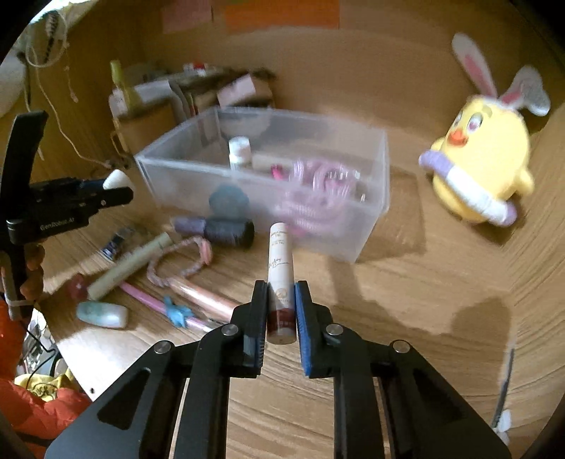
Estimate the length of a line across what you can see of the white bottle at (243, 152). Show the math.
Real span ~ 2.7 cm
Opposite edges: (229, 154), (251, 151)
Span in the image = sqrt((251 - 229)**2 + (154 - 151)**2) = 22 px
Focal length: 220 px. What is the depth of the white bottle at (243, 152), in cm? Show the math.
Distance from the camera = focal length * real span / span in the image = 220 * 2.7 / 22 = 27.0 cm
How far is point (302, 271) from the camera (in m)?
0.19
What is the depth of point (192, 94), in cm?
28.6
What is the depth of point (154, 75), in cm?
34.2
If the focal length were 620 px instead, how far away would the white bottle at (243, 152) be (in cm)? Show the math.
Distance from the camera = focal length * real span / span in the image = 620 * 2.7 / 22 = 76.1 cm
